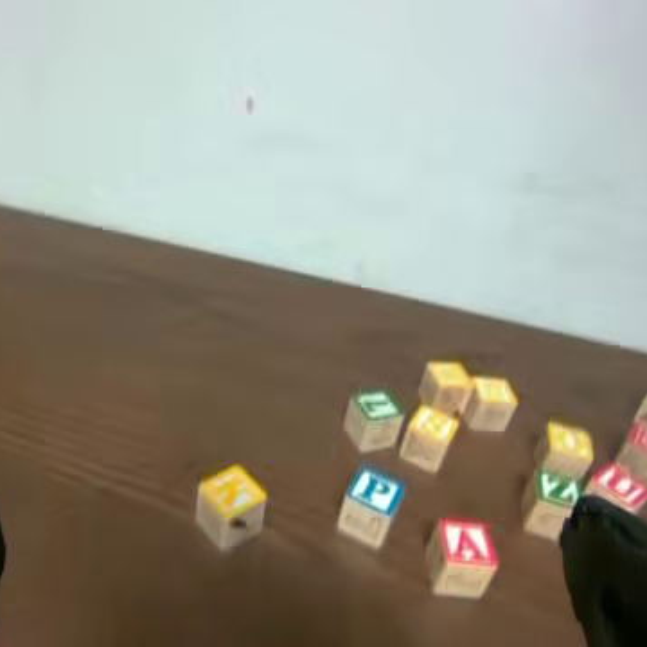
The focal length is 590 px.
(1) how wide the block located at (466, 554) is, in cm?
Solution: The block located at (466, 554) has a width of 3.9cm.
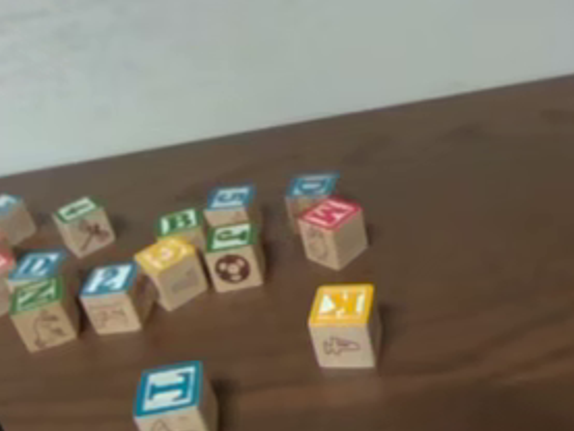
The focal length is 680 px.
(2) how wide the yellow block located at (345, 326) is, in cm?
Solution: The yellow block located at (345, 326) has a width of 3.2cm.
